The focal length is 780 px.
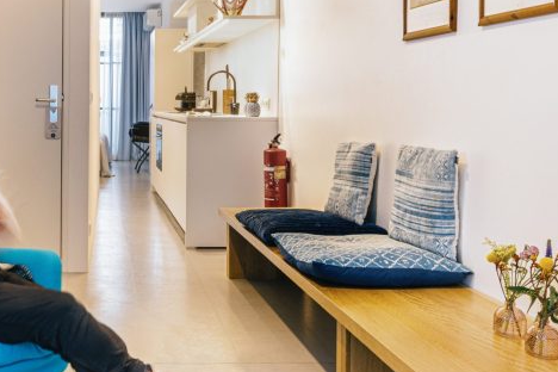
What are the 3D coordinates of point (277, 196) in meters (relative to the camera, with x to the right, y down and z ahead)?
(-0.02, 0.07, 5.29)

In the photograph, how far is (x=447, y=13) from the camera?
3.03m

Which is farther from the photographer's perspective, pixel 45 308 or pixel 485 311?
pixel 485 311

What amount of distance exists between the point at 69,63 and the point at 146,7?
849 cm

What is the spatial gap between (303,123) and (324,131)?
0.49 m

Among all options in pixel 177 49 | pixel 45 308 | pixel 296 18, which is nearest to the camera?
pixel 45 308

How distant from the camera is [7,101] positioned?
461 cm

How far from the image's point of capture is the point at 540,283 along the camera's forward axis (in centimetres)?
228

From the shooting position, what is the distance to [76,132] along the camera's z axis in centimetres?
469

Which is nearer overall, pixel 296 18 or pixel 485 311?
pixel 485 311

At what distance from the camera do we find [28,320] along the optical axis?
208cm

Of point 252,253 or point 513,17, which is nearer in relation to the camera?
point 513,17

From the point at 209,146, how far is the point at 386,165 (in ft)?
6.97

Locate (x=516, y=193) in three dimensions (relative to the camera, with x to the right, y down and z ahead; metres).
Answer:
(0.74, 0.02, 2.60)

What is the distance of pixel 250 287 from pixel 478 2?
2.25 m

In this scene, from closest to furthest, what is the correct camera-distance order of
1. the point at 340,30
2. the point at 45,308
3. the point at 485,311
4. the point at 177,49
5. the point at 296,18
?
the point at 45,308 < the point at 485,311 < the point at 340,30 < the point at 296,18 < the point at 177,49

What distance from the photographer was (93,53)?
17.9 feet

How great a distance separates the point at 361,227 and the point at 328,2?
151cm

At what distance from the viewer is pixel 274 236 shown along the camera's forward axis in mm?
3511

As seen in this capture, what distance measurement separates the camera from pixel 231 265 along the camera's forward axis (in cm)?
471

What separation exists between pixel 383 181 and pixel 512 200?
3.86 feet

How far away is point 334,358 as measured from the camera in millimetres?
3343

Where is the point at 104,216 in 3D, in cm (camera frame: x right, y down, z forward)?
(-164, 29, 716)
